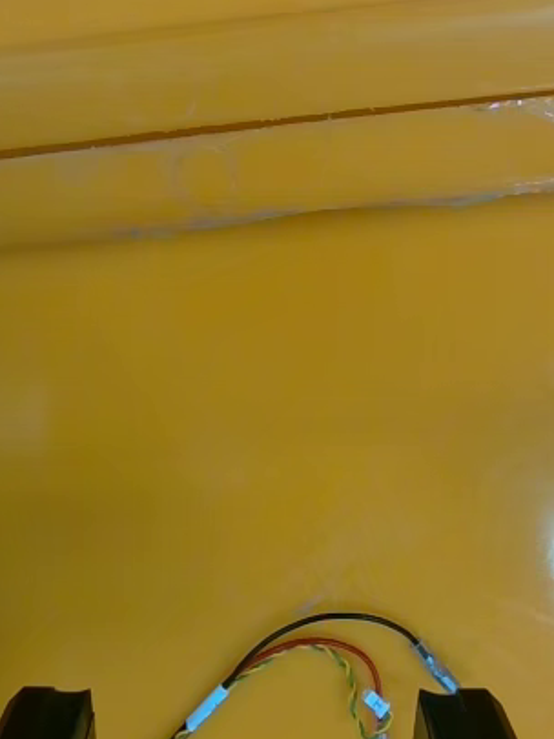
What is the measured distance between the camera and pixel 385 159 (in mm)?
123

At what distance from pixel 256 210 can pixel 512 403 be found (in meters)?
0.118

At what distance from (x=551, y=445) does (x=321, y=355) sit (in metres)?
0.075

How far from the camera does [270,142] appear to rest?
0.401ft

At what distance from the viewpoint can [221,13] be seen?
0.172m

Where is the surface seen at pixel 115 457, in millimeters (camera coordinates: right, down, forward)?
(-49, 27, 219)

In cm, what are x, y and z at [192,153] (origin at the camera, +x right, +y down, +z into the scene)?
(-1.5, -3.7, 12.3)

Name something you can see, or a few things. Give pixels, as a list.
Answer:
- cable [208,708]

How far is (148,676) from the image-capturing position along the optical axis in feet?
0.829

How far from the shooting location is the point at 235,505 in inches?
8.87

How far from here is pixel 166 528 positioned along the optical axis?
0.751 ft

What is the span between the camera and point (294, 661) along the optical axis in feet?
0.819

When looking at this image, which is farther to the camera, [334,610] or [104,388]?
[334,610]

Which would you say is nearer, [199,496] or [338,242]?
[338,242]

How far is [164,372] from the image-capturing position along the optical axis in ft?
0.682

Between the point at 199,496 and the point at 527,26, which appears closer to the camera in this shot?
the point at 527,26

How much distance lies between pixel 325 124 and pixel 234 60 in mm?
18

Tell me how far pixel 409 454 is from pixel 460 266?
5.9 cm
